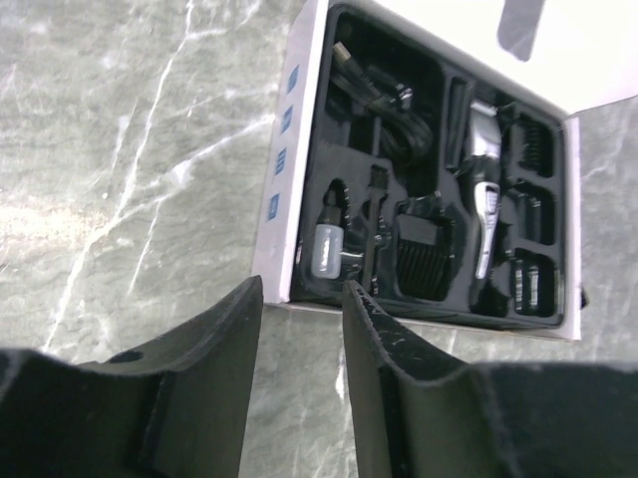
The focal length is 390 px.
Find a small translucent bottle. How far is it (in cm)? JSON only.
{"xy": [329, 233], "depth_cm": 23.3}
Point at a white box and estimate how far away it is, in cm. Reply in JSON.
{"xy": [581, 67], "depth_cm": 35.5}
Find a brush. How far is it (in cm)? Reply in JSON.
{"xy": [380, 178], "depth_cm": 25.6}
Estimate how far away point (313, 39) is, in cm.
23.2
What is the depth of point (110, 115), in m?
0.23
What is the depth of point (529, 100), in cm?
33.8
